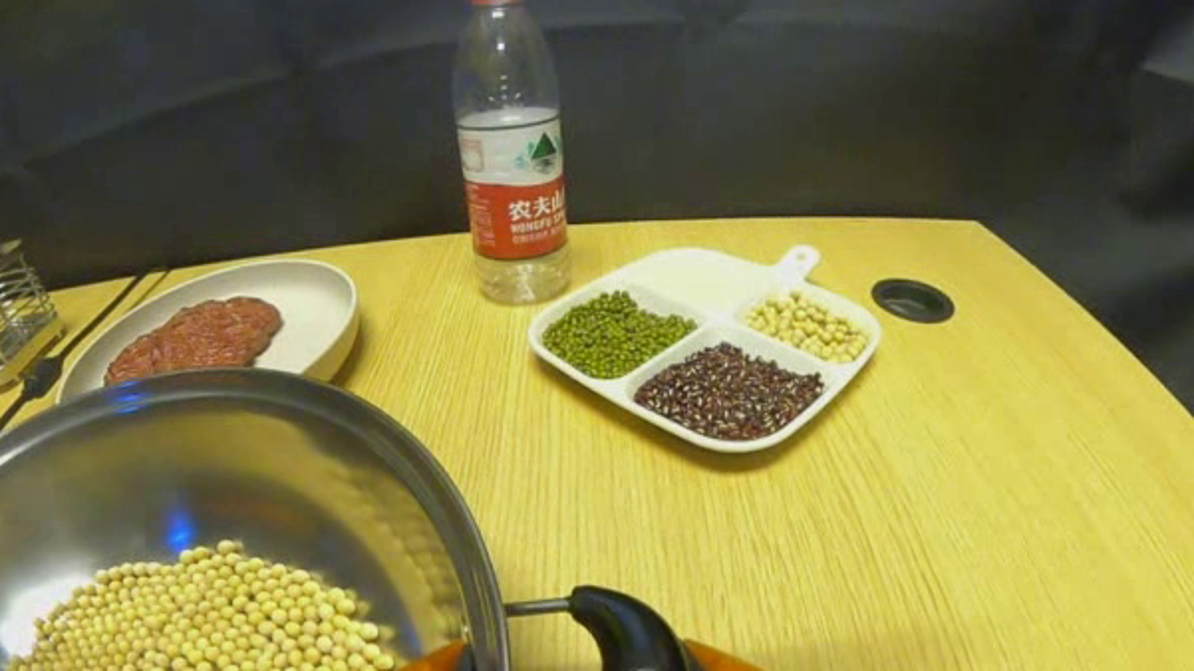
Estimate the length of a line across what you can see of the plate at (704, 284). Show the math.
True size ≈ 17.9 cm
Edge pixels: (535, 353), (877, 347)
Size in the image = √((877 - 535)² + (353 - 347)²) = 342 px
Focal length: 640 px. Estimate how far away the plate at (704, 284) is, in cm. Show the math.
Distance = focal length × true size / size in the image = 640 × 17.9 / 342 = 33.5 cm
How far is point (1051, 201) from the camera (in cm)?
42.3
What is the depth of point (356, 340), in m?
0.38
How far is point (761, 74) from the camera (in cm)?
40.6
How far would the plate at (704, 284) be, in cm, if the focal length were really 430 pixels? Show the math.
Distance = focal length × true size / size in the image = 430 × 17.9 / 342 = 22.5 cm
